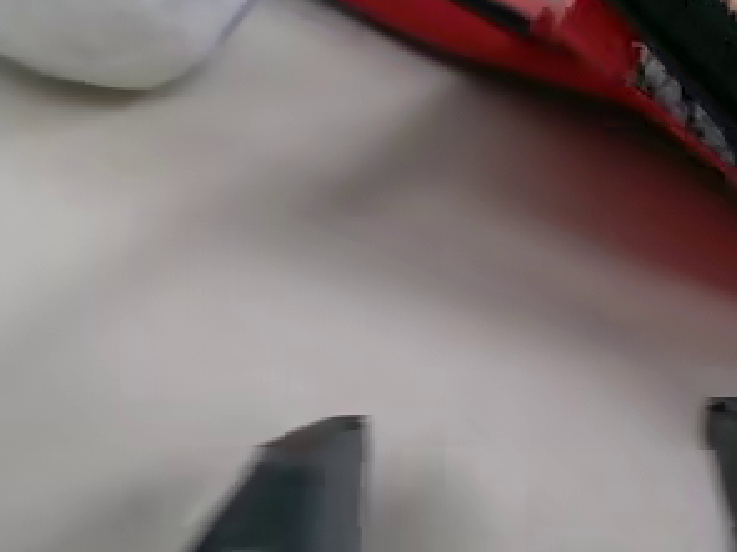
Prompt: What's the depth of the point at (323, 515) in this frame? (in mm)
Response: That's 79 mm.

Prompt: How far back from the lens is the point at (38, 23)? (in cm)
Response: 17.7 cm.

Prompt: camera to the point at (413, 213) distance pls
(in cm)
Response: Roughly 19.7 cm from the viewpoint.

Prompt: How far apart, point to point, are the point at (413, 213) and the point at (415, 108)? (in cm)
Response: They're about 3.6 cm apart.

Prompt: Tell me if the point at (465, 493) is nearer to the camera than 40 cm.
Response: Yes

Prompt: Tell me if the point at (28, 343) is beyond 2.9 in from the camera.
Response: Yes

